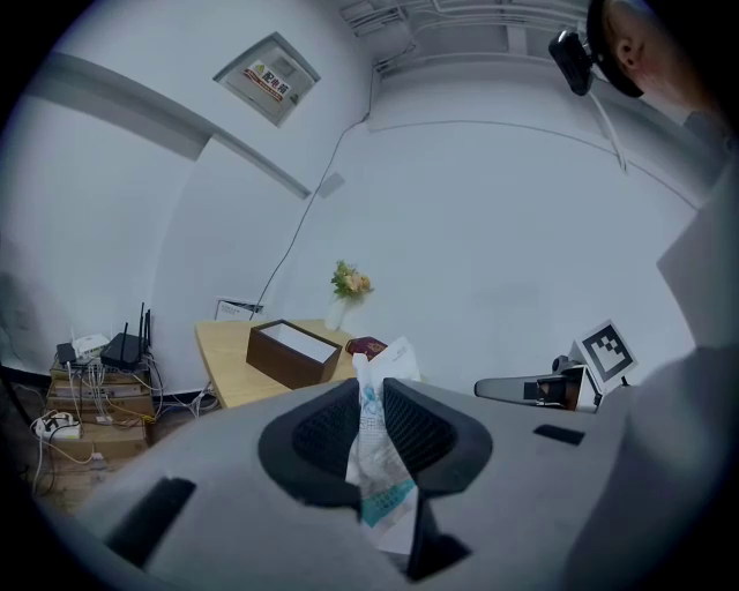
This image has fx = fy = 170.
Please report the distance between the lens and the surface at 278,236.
The range from the camera to the surface at 278,236 is 977 mm.
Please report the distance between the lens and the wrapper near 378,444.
The range from the camera to the wrapper near 378,444 is 99 mm.
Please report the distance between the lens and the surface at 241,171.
The range from the camera to the surface at 241,171 is 655 mm.
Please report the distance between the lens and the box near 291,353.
The range from the camera to the box near 291,353 is 339 mm.
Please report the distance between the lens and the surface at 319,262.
The range from the camera to the surface at 319,262 is 998 mm.
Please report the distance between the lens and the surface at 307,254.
The range from the camera to the surface at 307,254 is 1054 mm.
